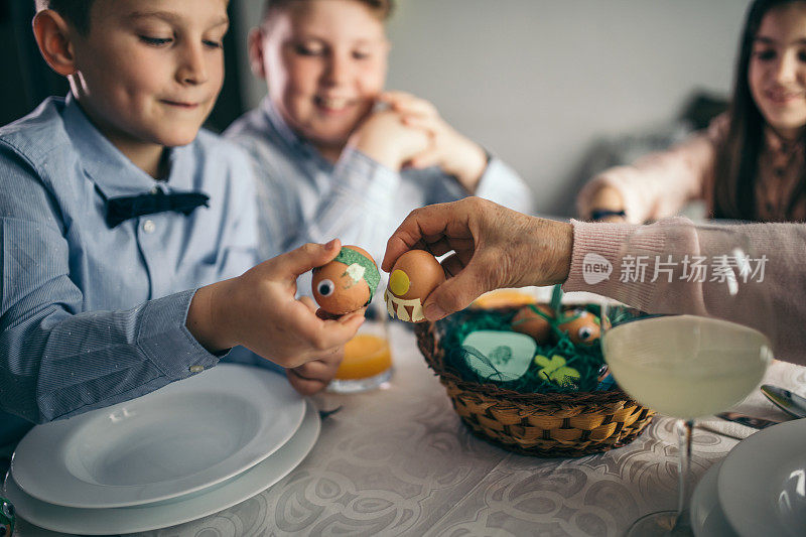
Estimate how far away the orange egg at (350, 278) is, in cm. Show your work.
Endpoints: (343, 245), (343, 316)
Physical size ≈ 8.5 cm
Apparent size = 316 − 245 = 71 px
Focal length ≈ 520 px
Depth = focal length × physical size / apparent size = 520 × 8.5 / 71 = 62.3 cm
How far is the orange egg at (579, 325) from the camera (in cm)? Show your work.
Endpoints: (557, 327), (601, 327)
Physical size ≈ 6.1 cm
Apparent size = 601 − 557 = 44 px
Depth = focal length × physical size / apparent size = 520 × 6.1 / 44 = 72.1 cm
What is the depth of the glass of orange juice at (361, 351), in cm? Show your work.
Endpoints: (382, 301), (343, 394)
Physical size ≈ 15.4 cm
Apparent size = √((382 − 343)² + (394 − 301)²) = 101 px
Depth = focal length × physical size / apparent size = 520 × 15.4 / 101 = 79.3 cm
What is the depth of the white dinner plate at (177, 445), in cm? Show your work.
Endpoints: (23, 491), (303, 398)
Physical size ≈ 35.9 cm
Apparent size = √((303 − 23)² + (491 − 398)²) = 295 px
Depth = focal length × physical size / apparent size = 520 × 35.9 / 295 = 63.3 cm
